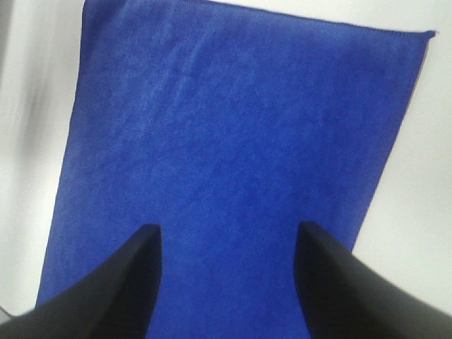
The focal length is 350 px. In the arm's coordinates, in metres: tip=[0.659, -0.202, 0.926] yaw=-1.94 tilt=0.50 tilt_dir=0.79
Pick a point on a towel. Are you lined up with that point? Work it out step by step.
Towel: pixel (234, 140)
Spot straight below the gripper: (325, 161)
Gap right in the image ≈ -0.084 m
Gap up in the image ≈ 0.012 m
Image right, in the arm's axes = (cos(yaw), sin(yaw)) = (cos(-1.94), sin(-1.94)) = (-0.361, -0.933)
Image up, in the arm's axes = (-sin(yaw), cos(yaw)) = (0.933, -0.361)
Move = gap right × image right + gap up × image up = -0.084 × (-0.361, -0.933) + 0.012 × (0.933, -0.361) = (0.042, 0.074) m
Target = tip + move = (0.659, -0.202) + (0.042, 0.074) = (0.701, -0.128) m
Distance to move = √(0.042² + 0.074²) = 0.085 m
Lined up (within 0.02 m)? 0.085 ≥ 0.02, so no
